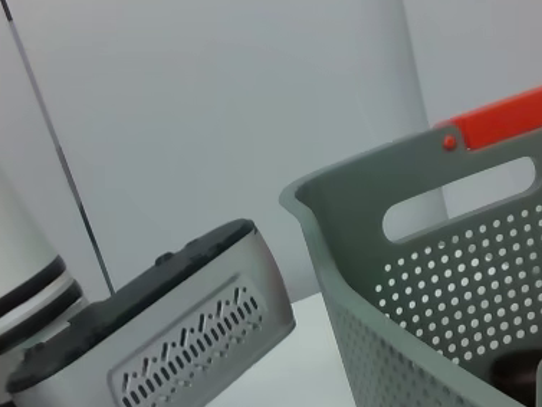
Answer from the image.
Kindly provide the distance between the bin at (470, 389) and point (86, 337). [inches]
5.5
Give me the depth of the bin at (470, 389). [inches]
12.5
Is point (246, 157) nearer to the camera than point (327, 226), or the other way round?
point (327, 226)
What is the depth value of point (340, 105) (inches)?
33.3
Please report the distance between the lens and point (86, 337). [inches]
11.7
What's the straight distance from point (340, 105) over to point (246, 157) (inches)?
4.1
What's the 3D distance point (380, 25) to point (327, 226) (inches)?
14.4
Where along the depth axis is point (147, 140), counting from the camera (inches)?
32.0
